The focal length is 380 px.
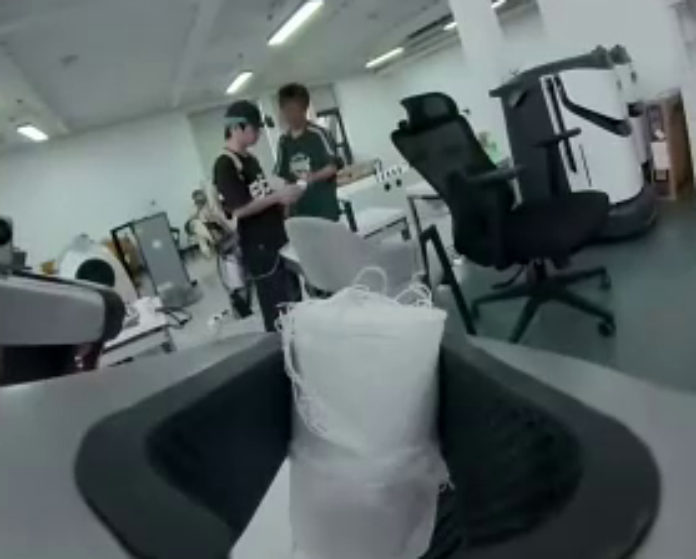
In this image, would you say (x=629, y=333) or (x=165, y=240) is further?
(x=165, y=240)

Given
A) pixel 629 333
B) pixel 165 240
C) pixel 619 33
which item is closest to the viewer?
pixel 629 333

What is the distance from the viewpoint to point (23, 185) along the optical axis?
469.5 cm

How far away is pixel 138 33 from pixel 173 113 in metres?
2.79

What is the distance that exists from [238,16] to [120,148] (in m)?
3.35

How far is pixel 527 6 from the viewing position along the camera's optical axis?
4079 mm

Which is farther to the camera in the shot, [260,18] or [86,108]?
[86,108]

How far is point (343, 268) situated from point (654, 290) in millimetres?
1311

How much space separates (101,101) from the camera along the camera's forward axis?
424.8 cm

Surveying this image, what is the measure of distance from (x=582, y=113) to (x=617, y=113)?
0.654 feet

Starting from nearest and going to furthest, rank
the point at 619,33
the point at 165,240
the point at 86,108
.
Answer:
the point at 619,33 < the point at 165,240 < the point at 86,108

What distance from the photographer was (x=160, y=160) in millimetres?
5566

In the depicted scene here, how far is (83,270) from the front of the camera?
58.87 inches

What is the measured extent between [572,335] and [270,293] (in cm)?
156.0

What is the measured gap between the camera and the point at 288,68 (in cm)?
498.1

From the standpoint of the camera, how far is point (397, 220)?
84.06 inches

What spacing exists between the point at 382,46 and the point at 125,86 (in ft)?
11.97

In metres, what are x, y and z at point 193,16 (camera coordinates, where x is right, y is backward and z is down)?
(-1.534, -2.796, -2.354)

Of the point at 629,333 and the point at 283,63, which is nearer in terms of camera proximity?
the point at 629,333

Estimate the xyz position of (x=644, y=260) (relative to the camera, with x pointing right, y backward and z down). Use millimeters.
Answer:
(1417, -1551, 3)

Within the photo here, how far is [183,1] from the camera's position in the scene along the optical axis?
2459 mm

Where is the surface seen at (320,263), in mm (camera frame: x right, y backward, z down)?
(-90, -1251, -51)

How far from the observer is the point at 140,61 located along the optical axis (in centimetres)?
342.9
